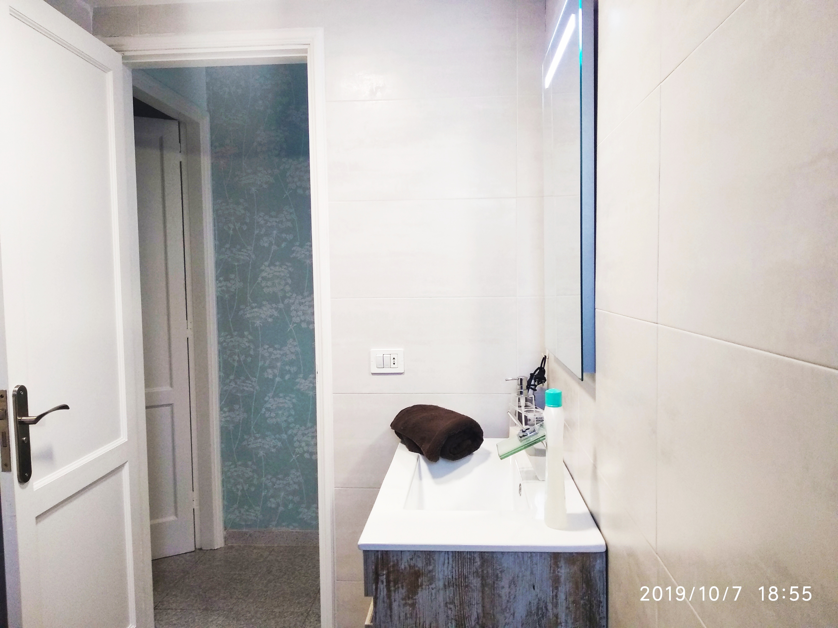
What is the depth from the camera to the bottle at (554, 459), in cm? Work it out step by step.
Edge pixels: (555, 388), (555, 528)
Physical size parallel to the image plane ≈ 27.9 cm
Apparent size = 528 - 388 = 140 px
Focal length ≈ 630 px
Depth = focal length × physical size / apparent size = 630 × 27.9 / 140 = 125.5 cm
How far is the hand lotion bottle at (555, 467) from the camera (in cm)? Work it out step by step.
Edge pixels: (554, 388), (555, 529)
Physical size parallel to the image plane ≈ 28.1 cm
Apparent size = √((555 - 554)² + (529 - 388)²) = 141 px
Depth = focal length × physical size / apparent size = 630 × 28.1 / 141 = 125.6 cm
